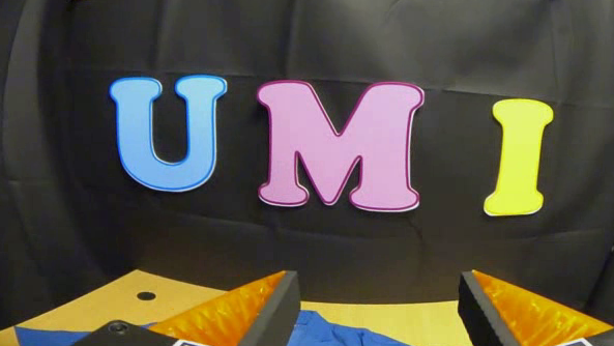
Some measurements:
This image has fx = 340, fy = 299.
what depth is the surface at column 106, row 233 at
Answer:
I'd say 0.863 m.
Is the separation between the surface at column 303, row 32 and the camera under 1 m?
Answer:
Yes
how far the surface at column 106, row 233 from the surface at column 537, row 272
Answer:
It comes to 1.246 m.
Estimate how far from the lens the surface at column 362, row 184 is.
Answer:
I'd estimate 0.714 m.
